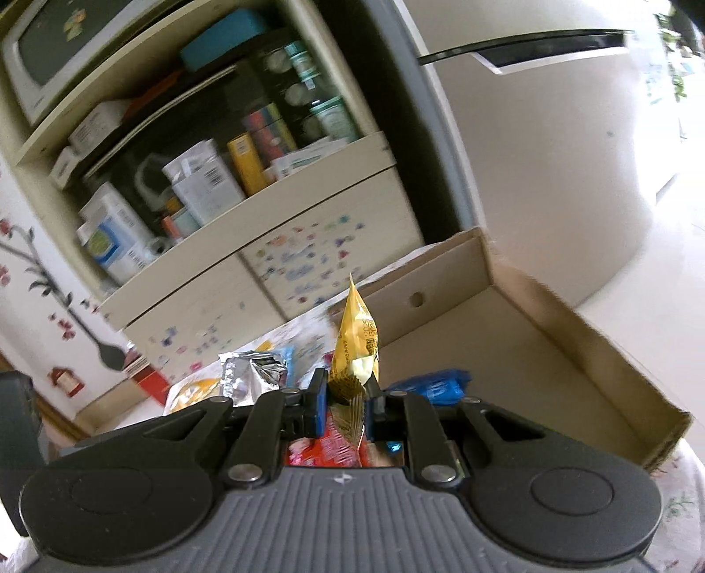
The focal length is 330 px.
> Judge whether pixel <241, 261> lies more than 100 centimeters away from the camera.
Nope
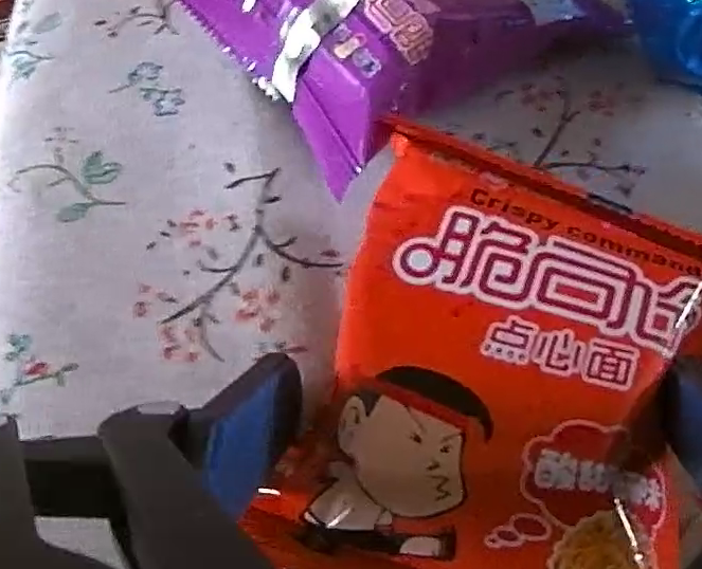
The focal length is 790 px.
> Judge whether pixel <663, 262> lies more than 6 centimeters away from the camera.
Yep
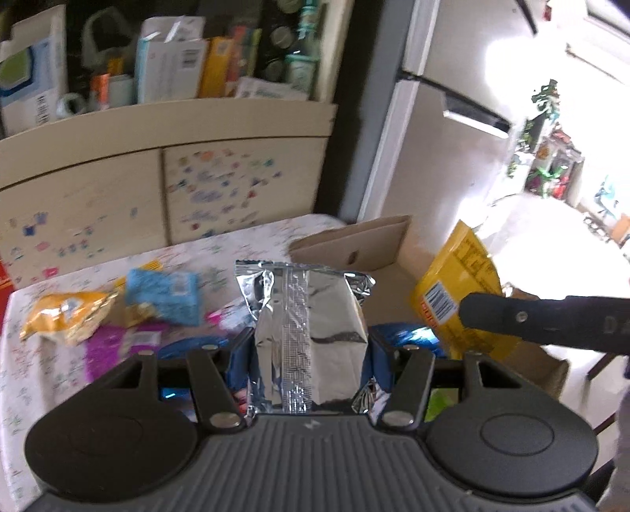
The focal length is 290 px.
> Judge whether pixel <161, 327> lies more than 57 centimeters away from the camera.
Nope
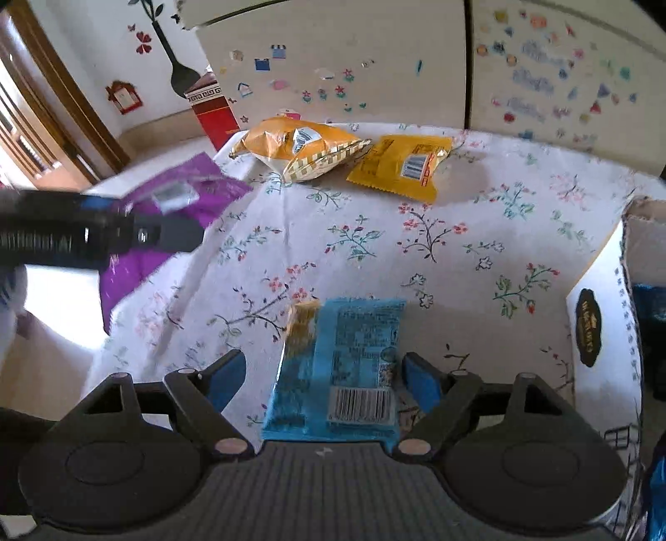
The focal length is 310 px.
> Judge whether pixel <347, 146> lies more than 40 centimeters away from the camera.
Nope
